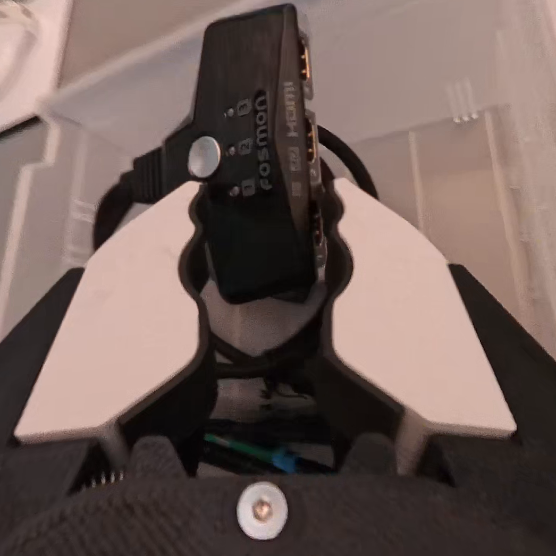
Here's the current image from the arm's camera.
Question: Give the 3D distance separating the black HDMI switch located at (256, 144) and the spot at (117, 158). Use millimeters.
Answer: 136

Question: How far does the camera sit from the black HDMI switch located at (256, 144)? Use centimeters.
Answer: 12.7

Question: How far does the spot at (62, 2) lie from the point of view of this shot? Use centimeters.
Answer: 40.3

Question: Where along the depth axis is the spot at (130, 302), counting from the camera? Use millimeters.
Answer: 85

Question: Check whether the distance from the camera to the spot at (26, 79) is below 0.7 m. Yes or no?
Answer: yes

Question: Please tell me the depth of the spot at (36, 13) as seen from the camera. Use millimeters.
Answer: 424

